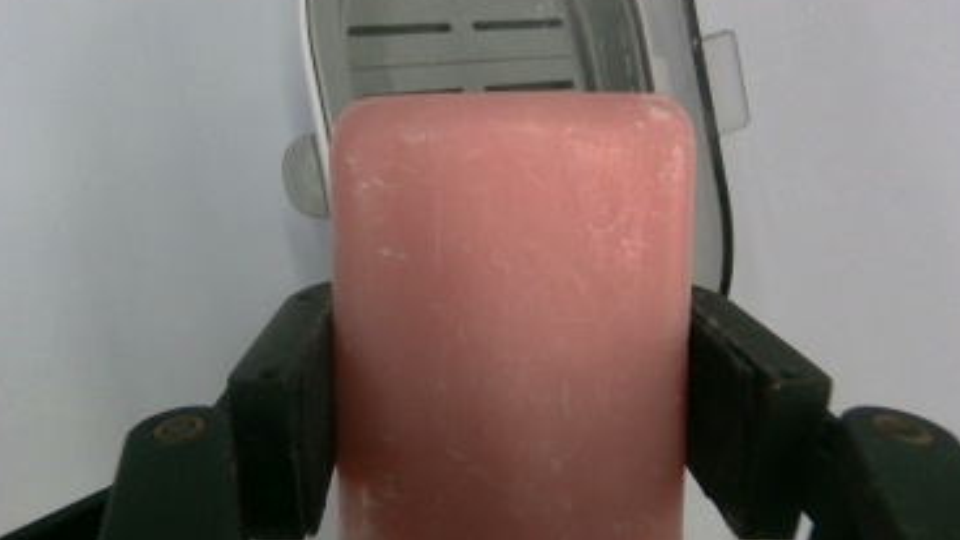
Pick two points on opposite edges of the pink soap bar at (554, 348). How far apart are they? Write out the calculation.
True size ~ 4.7 cm
Endpoints: (335, 348), (684, 348)
Apparent size = 684 - 335 = 349 px
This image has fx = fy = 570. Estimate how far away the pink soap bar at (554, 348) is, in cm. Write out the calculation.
Distance from the camera = focal length * true size / apparent size = 570 * 4.7 / 349 = 7.7 cm
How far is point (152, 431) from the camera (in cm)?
6.5
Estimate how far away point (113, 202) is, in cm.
17.0
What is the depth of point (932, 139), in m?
0.19
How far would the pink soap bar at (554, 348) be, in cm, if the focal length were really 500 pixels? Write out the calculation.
Distance from the camera = focal length * true size / apparent size = 500 * 4.7 / 349 = 6.7 cm
